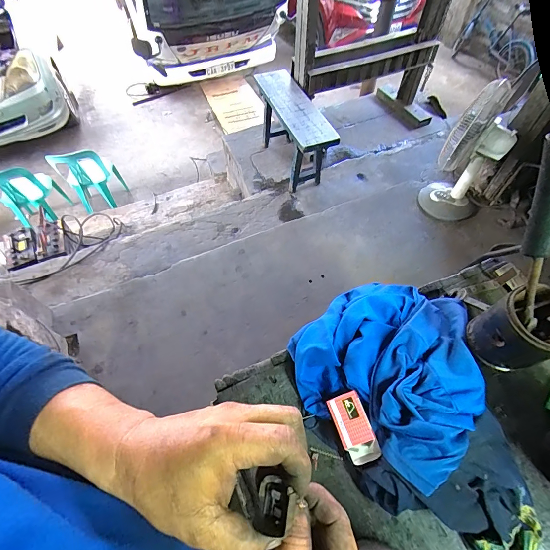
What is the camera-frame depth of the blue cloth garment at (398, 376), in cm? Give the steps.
Edges: (293, 335), (464, 455)
True size across the line of sight ≈ 30.4 cm
Size in the image = √((464 - 293)² + (455 - 335)²) = 209 px
Focal length ≈ 320 px
Distance = focal length × true size / size in the image = 320 × 30.4 / 209 = 46.5 cm
